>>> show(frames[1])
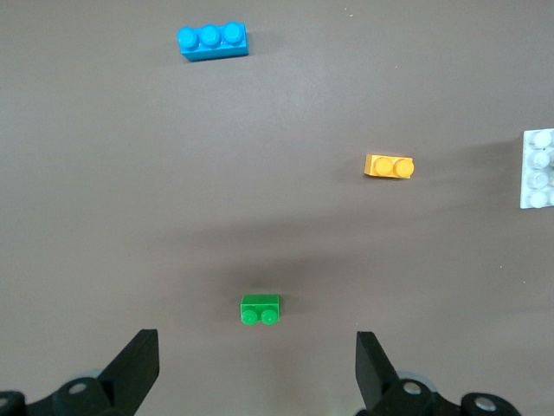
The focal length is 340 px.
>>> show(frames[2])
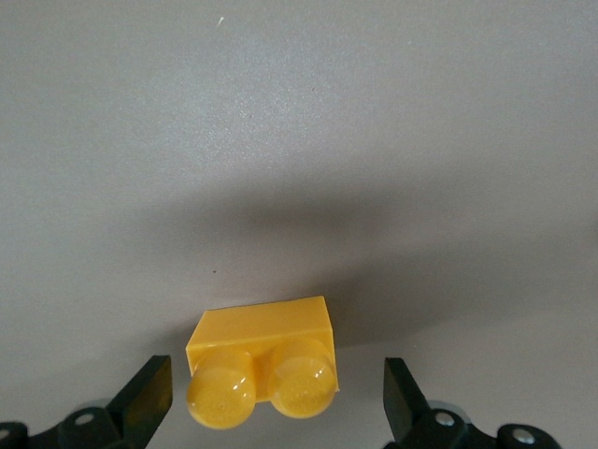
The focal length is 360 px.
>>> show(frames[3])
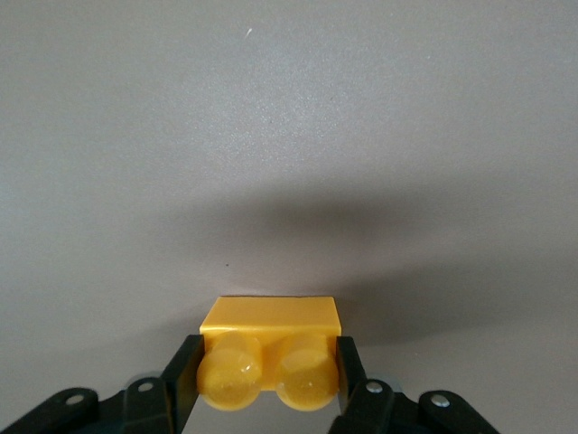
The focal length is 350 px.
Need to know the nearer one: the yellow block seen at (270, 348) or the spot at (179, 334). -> The yellow block seen at (270, 348) is closer to the camera.
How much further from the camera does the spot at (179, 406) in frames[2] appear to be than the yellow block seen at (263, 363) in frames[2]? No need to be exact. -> My estimate is 5cm.
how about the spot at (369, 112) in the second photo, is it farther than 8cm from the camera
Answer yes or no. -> yes
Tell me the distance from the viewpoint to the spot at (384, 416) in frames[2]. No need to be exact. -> I'd estimate 20cm.
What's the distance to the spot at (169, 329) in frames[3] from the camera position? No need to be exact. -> About 20cm.
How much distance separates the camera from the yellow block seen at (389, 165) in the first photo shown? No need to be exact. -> Estimated at 49cm.
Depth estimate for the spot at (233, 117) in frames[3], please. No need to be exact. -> I'd say 17cm.
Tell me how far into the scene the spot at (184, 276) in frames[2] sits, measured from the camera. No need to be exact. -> That's 18cm.
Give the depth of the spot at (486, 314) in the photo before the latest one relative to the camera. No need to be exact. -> The camera is 20cm from the spot at (486, 314) in the photo before the latest one.
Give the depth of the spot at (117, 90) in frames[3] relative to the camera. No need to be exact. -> I'd estimate 18cm.
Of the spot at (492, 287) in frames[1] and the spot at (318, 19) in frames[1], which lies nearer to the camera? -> the spot at (318, 19) in frames[1]
